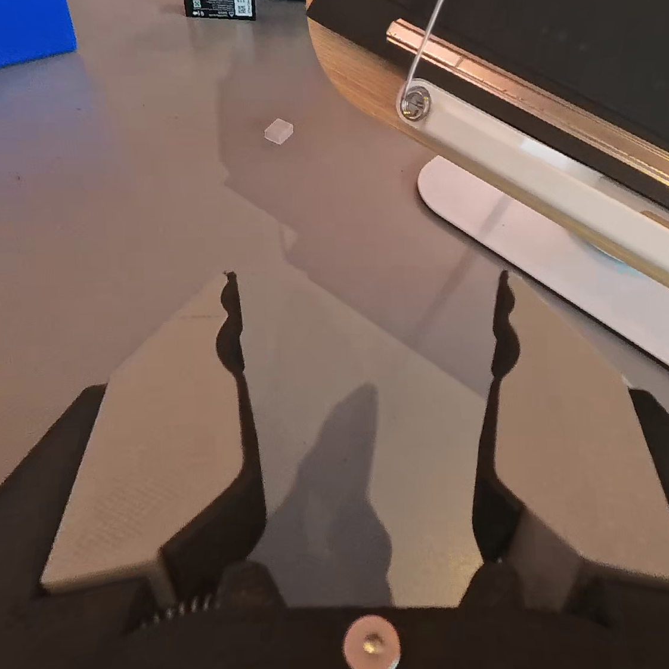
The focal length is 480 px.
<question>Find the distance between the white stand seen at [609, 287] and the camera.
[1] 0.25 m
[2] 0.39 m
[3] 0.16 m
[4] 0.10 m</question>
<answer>[1] 0.25 m</answer>
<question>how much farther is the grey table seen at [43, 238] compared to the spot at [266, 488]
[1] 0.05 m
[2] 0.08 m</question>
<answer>[1] 0.05 m</answer>
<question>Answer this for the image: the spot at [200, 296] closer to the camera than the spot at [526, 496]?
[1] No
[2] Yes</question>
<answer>[1] No</answer>
